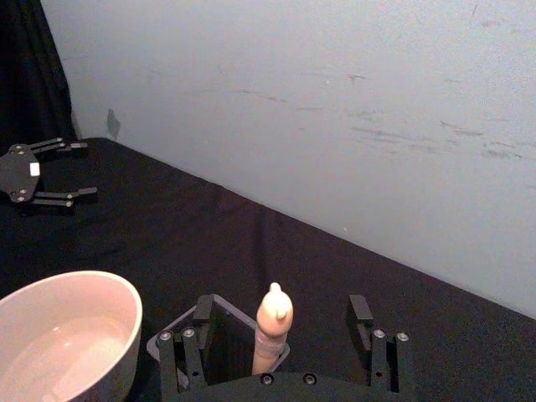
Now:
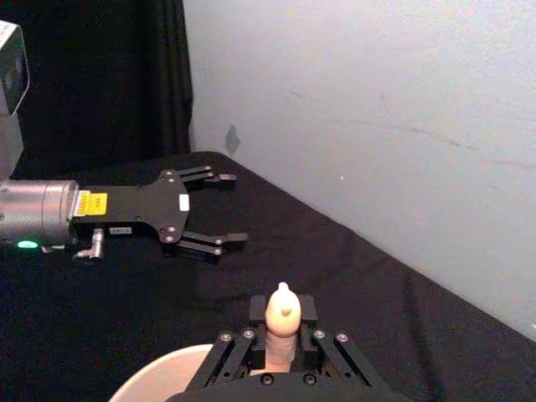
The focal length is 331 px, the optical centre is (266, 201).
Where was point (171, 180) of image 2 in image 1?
[21, 152]
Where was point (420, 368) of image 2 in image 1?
[256, 271]
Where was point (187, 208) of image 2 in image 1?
[37, 174]
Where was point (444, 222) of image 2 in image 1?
[278, 163]
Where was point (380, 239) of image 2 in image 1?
[242, 188]
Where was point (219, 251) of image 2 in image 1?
[69, 203]
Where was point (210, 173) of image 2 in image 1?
[62, 144]
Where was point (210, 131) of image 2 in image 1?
[91, 117]
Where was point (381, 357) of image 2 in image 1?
[228, 269]
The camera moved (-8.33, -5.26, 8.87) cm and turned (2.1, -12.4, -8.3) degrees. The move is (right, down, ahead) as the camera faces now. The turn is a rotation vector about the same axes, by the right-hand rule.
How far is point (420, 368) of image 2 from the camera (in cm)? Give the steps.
Match in image 1: (256, 271)
Lens distortion: small
Without the rotation = (256, 271) rotated by (-2.1, 12.4, 8.3) degrees = (317, 288)
Shift in x = 317 − 420 = -103 px
Pixels from centre = 317 − 266 = 51 px
Depth = (focal length × move right − pixels from centre × move ahead) ÷ shift = (331 × (-8.33) − 51 × 8.87) ÷ (-103) = (-2757.23 − 452.37) ÷ (-103) = -3209.6 ÷ (-103) = 31.2 cm
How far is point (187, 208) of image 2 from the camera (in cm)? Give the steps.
Match in image 1: (37, 174)
Lens distortion: small
Without the rotation = (37, 174) rotated by (-2.1, 12.4, 8.3) degrees = (135, 164)
Shift in x = 135 − 187 = -52 px
Pixels from centre = 135 − 266 = -131 px
Depth = (focal length × move right − pixels from centre × move ahead) ÷ shift = (331 × (-8.33) − (-131) × 8.87) ÷ (-52) = (-2757.23 − (-1161.97)) ÷ (-52) = -1595.26 ÷ (-52) = 30.7 cm
